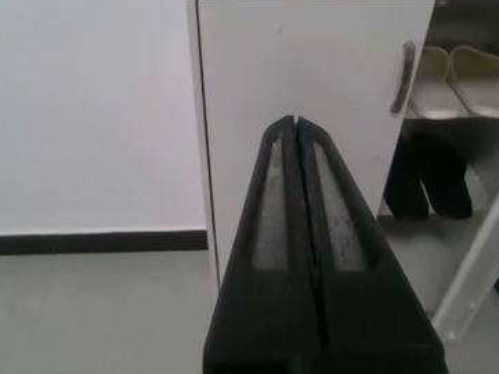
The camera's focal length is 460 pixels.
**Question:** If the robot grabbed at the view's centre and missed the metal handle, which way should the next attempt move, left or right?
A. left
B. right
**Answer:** B. right

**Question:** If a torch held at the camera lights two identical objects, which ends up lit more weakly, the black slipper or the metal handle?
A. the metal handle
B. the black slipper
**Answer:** B. the black slipper

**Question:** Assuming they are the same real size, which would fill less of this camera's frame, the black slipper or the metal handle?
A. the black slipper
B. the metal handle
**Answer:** A. the black slipper

